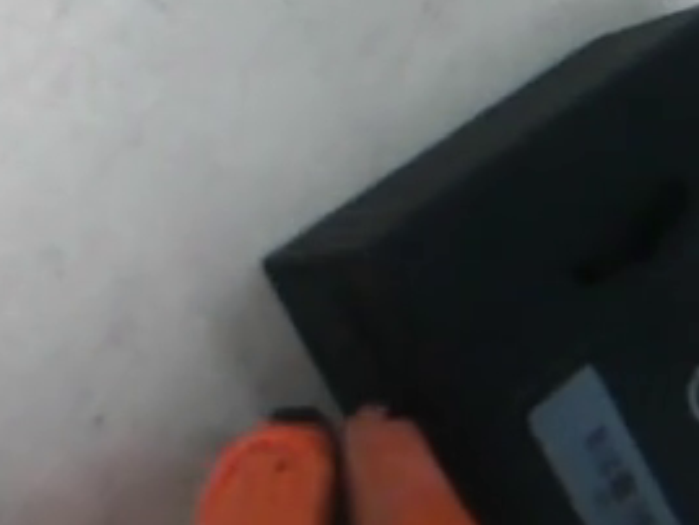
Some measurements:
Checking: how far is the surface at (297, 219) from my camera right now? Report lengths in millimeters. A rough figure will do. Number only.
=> 132
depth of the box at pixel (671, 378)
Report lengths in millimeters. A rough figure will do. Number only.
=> 120
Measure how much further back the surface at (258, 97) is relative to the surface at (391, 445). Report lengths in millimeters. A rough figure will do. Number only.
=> 22
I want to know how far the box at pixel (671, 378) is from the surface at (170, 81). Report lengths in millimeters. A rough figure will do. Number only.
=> 56
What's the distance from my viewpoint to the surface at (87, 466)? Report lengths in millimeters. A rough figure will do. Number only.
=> 120
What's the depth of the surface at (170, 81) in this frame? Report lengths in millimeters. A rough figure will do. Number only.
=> 126
